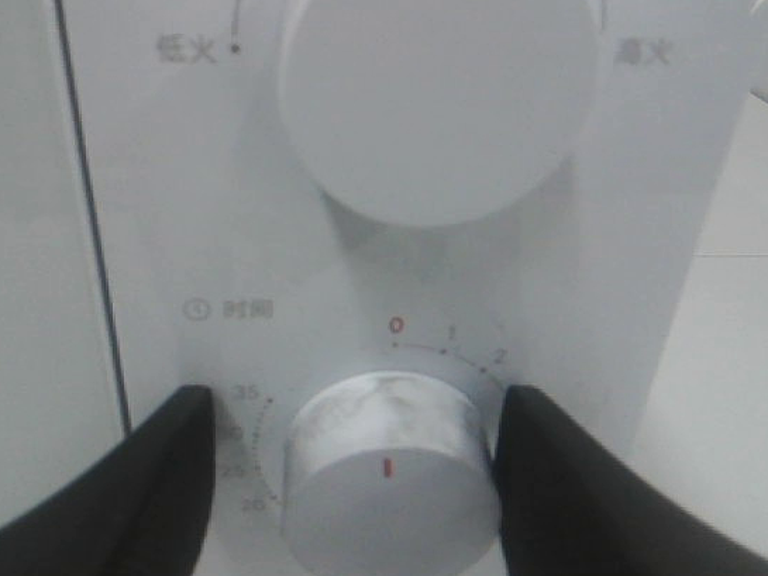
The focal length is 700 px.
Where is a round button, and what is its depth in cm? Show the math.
Pixel: (440, 61)
Edge pixels: (278, 84), (595, 84)
Size in the image = 595 - 278 = 317 px
True size ~ 3.6 cm
Depth = focal length * true size / size in the image = 700 * 3.6 / 317 = 7.9 cm
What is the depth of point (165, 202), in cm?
10.0
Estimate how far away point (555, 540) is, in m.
0.10
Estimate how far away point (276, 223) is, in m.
0.10
